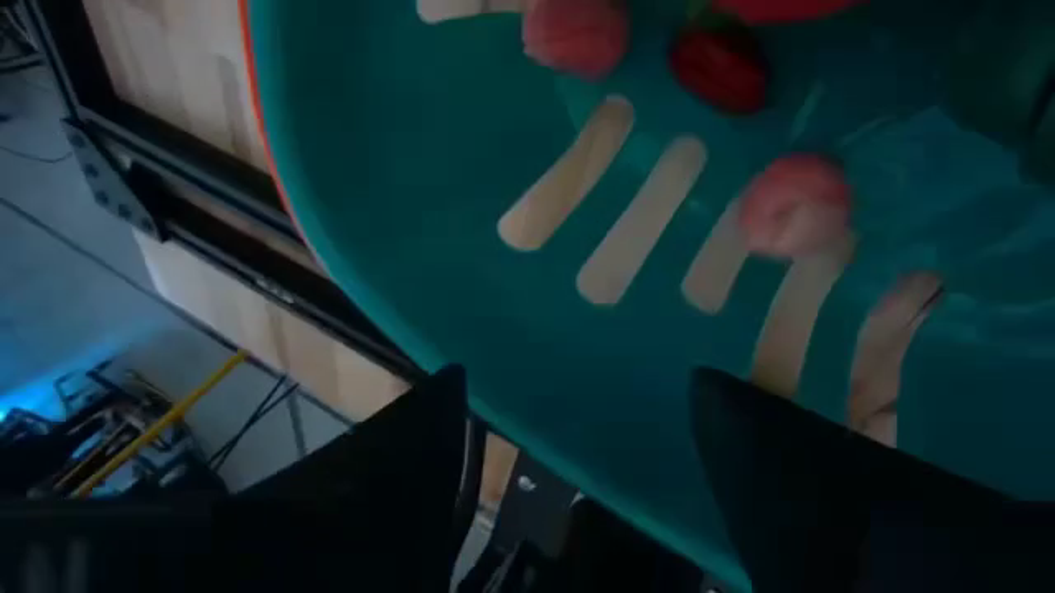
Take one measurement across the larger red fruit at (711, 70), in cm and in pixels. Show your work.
Actual span: about 2.4 cm
Endpoints: (673, 70), (767, 70)
Apparent span = 767 - 673 = 94 px
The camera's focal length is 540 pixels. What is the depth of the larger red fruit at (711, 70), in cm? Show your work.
Depth = focal length * actual span / apparent span = 540 * 2.4 / 94 = 13.8 cm
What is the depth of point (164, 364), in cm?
293.9
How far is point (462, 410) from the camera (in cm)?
9.8
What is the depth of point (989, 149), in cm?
12.8
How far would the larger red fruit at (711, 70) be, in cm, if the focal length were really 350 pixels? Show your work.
Depth = focal length * actual span / apparent span = 350 * 2.4 / 94 = 8.9 cm
